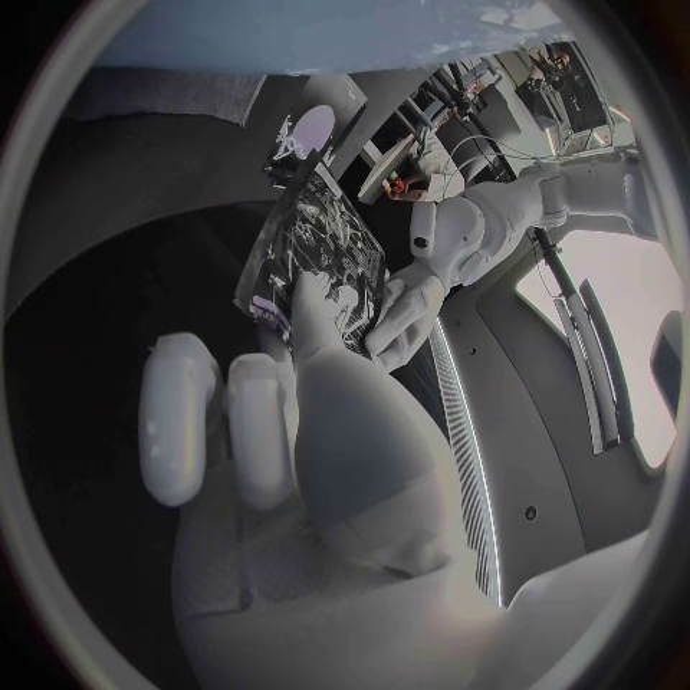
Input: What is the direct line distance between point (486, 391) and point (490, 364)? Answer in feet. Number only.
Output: 0.8
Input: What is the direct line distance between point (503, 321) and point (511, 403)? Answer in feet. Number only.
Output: 2.4
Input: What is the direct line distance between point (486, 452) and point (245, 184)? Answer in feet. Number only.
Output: 5.8
